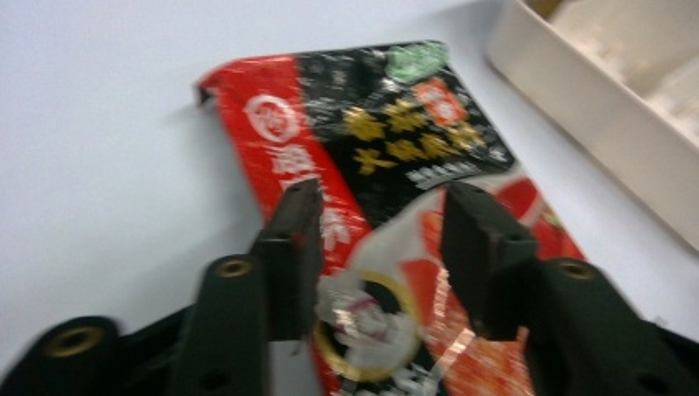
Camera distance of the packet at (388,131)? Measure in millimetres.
184
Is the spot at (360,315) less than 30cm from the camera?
Yes.
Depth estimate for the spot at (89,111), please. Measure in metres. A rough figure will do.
0.18
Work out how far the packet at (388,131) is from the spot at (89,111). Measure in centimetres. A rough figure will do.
15
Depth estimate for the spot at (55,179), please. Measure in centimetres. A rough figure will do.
16
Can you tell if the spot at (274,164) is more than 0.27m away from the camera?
No.
